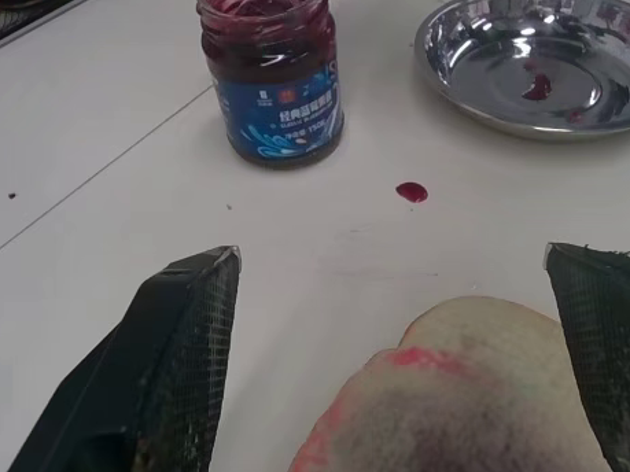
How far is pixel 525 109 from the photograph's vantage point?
0.276 meters

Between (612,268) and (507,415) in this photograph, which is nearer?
(612,268)

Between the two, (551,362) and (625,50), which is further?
(625,50)

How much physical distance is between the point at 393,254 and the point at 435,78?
105 mm

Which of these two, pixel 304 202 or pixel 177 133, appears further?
pixel 177 133

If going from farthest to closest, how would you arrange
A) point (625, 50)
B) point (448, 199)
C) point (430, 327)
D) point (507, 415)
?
1. point (625, 50)
2. point (448, 199)
3. point (430, 327)
4. point (507, 415)

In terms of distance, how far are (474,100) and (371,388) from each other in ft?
0.582

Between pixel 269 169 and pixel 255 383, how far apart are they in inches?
4.46

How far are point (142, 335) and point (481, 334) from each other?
5.45 inches

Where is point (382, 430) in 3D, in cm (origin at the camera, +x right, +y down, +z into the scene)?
(2.0, 5.8, 16.4)

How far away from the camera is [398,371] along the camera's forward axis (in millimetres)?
176

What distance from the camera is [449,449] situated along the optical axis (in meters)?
0.158

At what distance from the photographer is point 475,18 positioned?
315 mm

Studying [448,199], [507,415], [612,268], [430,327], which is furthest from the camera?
[448,199]

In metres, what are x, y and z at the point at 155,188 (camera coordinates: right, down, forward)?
(-0.078, -0.023, 0.270)

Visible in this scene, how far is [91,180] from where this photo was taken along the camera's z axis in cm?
27.9

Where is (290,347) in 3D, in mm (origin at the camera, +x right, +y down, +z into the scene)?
(-9, 41, 203)

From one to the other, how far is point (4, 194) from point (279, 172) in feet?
0.454

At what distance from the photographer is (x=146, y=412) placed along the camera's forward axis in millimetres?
62

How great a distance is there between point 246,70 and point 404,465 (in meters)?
0.159

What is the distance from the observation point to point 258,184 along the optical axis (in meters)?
0.264

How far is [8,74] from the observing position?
0.356m

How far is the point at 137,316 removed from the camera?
74 mm
